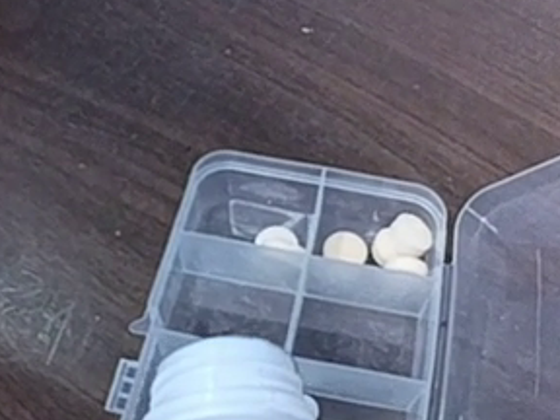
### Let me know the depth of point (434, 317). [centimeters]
15.0 centimeters.

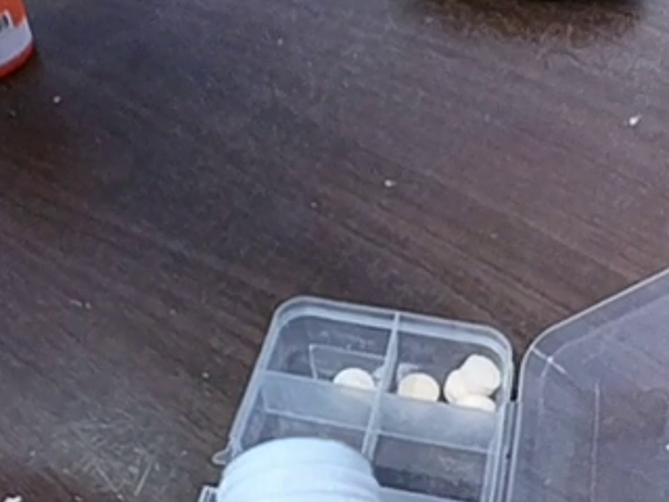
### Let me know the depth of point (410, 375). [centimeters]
18.9 centimeters.

